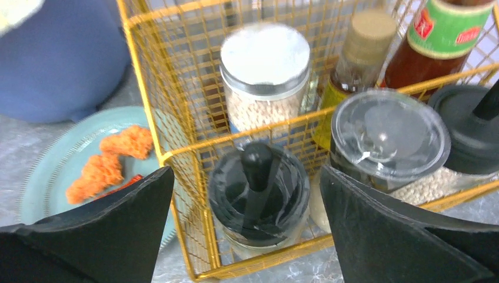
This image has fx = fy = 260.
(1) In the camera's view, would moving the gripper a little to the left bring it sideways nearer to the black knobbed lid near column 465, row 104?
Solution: No.
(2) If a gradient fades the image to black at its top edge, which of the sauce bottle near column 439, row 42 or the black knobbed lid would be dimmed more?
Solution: The sauce bottle.
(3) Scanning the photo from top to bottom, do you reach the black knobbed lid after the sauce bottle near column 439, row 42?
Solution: Yes.
